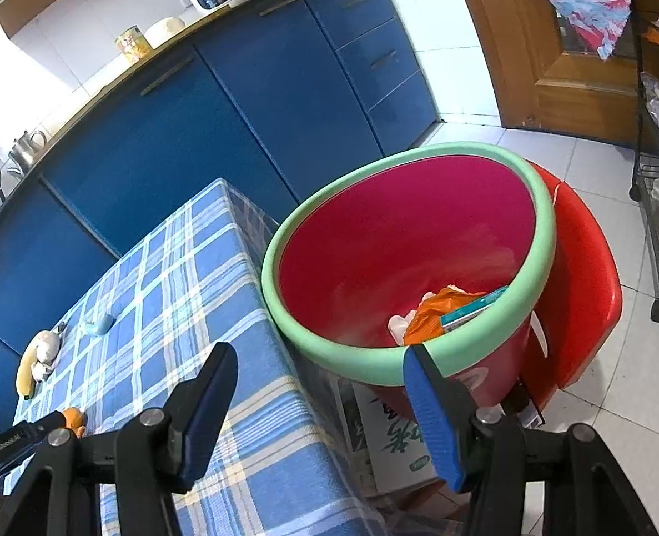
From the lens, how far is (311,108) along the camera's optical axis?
3.022 feet

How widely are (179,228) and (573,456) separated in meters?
0.48

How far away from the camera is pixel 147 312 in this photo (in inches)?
13.09

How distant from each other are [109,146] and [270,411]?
2.331 ft

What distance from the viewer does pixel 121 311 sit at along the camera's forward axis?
0.37 meters

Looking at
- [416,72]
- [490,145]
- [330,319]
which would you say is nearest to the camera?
[490,145]

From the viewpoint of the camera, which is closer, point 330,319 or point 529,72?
point 330,319

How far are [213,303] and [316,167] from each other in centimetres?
79.2

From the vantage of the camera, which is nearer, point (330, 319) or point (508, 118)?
point (330, 319)

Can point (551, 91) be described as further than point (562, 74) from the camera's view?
Yes

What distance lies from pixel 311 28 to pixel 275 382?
3.274ft

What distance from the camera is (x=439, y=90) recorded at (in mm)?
1213

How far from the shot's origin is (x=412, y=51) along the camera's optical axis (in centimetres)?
111.4

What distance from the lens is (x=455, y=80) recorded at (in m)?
1.12

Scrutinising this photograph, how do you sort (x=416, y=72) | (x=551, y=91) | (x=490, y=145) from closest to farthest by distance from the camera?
(x=490, y=145)
(x=551, y=91)
(x=416, y=72)

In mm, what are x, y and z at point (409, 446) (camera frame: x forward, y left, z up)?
(373, -100, -222)

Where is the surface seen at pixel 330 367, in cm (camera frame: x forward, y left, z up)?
(22.1, -0.1, -6.6)

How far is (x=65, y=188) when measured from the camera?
567 mm

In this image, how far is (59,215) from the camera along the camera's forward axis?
0.57m

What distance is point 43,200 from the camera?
53.7cm

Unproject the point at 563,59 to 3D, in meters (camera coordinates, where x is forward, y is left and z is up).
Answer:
(0.726, -0.740, 0.647)

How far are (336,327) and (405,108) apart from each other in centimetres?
107.7

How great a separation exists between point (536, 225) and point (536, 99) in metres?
1.08
